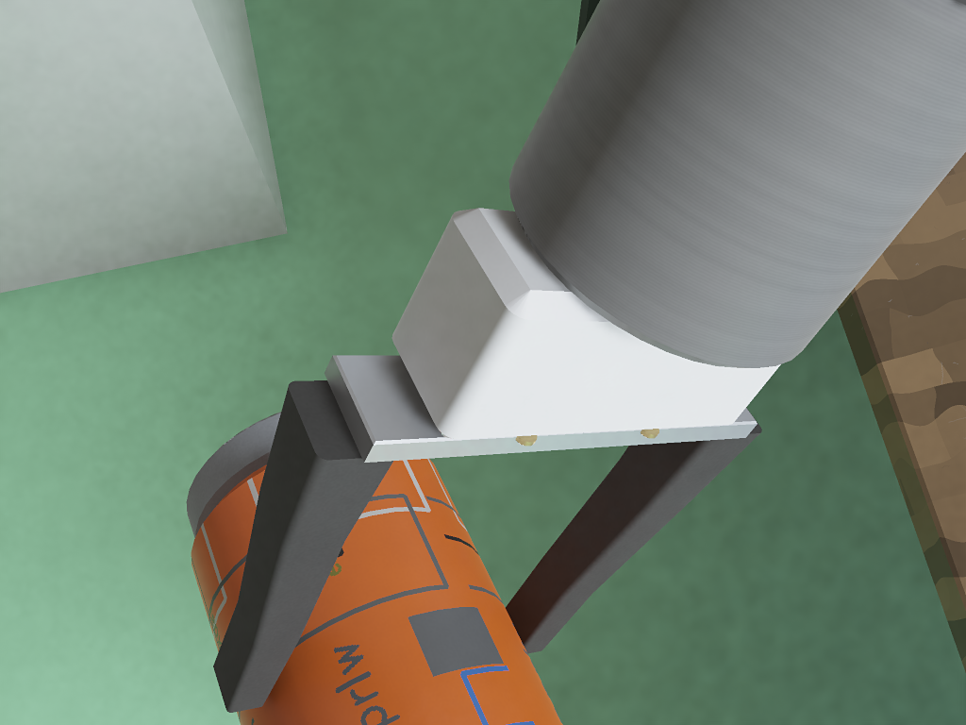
Q: Who is nearer to the camera, the jar at pixel (x=376, y=607) or the spot at (x=592, y=116)? Reply in plain English.
A: The spot at (x=592, y=116) is closest.
Q: what's the gap in depth from the spot at (x=522, y=715) to the spot at (x=122, y=472)
Reply in plain English.
A: The gap is 1.170 meters.
Q: For the spot at (x=569, y=326) and the spot at (x=695, y=603), which is farther from the camera? Reply in plain English.
A: Looks like the spot at (x=695, y=603).
Q: Find the depth of the spot at (x=321, y=246). Reply in plain English.
A: Somewhere near 1.536 meters.
